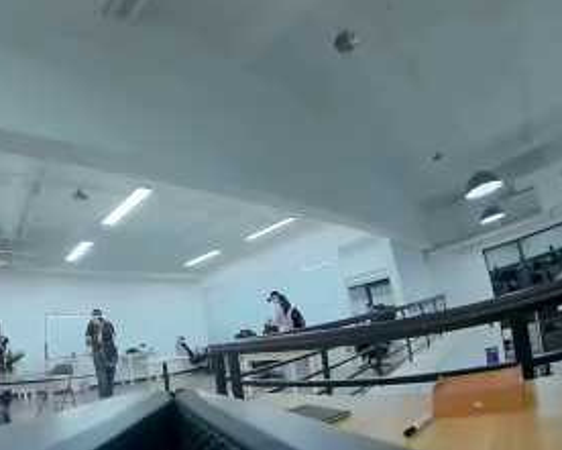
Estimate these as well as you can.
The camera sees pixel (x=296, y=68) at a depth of 331.7 centimeters.
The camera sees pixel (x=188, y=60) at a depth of 244.4 centimeters.
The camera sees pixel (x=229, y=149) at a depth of 250.8 centimeters.
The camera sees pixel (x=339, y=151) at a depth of 426.9 centimeters.
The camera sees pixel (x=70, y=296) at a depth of 524.5 centimeters.
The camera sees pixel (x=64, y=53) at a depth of 151.9 centimeters.
